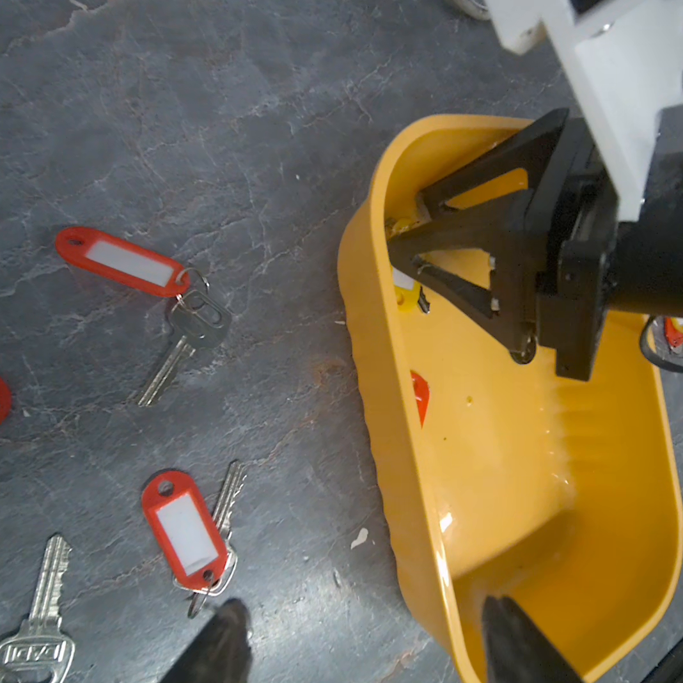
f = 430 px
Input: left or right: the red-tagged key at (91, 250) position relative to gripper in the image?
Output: left
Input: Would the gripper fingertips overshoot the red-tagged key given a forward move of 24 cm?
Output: yes
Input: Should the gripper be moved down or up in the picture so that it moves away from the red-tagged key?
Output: down
